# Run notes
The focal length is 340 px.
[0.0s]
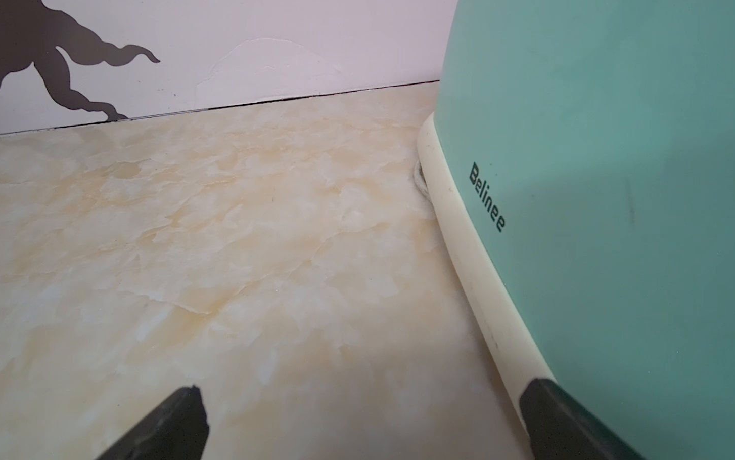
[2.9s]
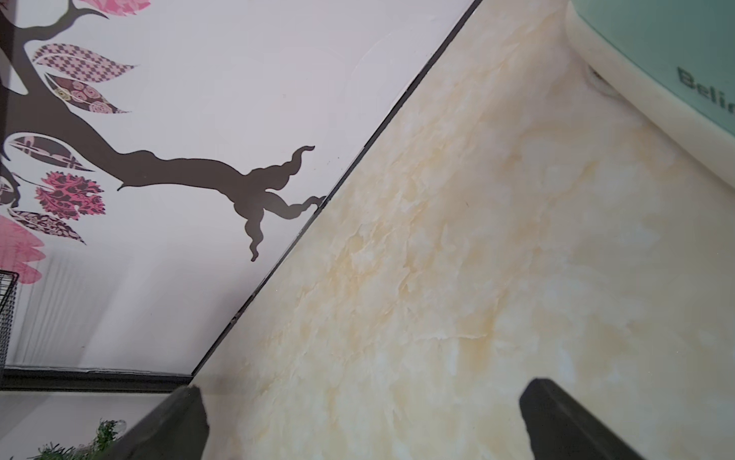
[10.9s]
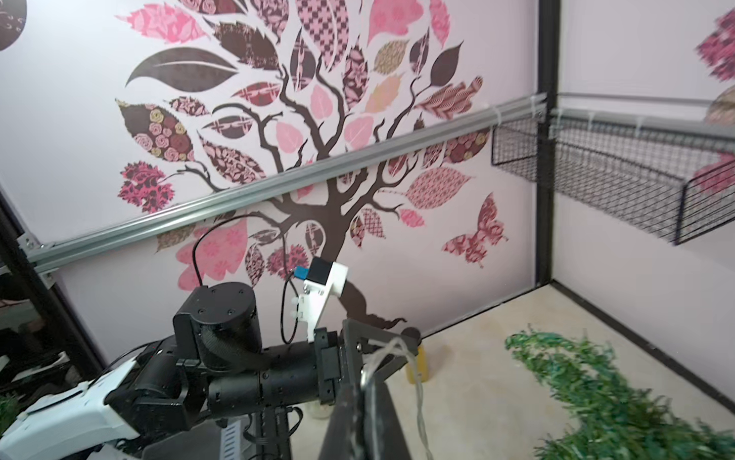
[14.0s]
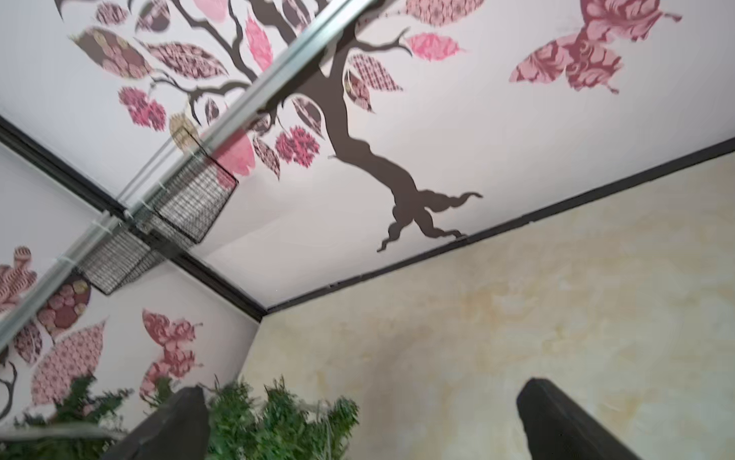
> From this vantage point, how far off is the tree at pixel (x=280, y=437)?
11.8 in
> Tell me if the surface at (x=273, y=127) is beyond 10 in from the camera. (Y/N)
Y
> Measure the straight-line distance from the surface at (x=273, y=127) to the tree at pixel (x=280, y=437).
18.3 in
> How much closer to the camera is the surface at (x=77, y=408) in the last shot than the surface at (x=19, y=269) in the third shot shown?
11.4 in
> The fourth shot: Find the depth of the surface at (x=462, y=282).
23.5 in
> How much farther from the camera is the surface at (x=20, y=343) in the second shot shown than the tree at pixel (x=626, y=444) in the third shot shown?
17.6 in
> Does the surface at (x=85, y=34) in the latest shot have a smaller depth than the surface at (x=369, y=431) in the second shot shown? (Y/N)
N
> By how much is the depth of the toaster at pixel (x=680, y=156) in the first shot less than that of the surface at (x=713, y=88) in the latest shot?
14.0 in
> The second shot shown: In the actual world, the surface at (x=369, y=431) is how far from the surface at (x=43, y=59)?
20.0 in
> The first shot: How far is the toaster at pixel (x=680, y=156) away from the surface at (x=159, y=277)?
11.1 in
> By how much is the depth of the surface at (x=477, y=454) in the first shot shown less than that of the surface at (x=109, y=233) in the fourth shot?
23.6 in
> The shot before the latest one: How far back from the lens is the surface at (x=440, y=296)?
34.8 in
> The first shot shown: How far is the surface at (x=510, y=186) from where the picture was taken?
6.5 in
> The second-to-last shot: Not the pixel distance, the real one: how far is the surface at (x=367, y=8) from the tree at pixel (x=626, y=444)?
24.9 in
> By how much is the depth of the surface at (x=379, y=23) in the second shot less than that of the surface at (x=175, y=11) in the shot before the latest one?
3.5 in
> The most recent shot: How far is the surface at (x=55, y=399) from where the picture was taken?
25.7 in
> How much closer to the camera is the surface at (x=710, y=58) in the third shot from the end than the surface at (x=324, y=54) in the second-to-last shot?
18.3 in
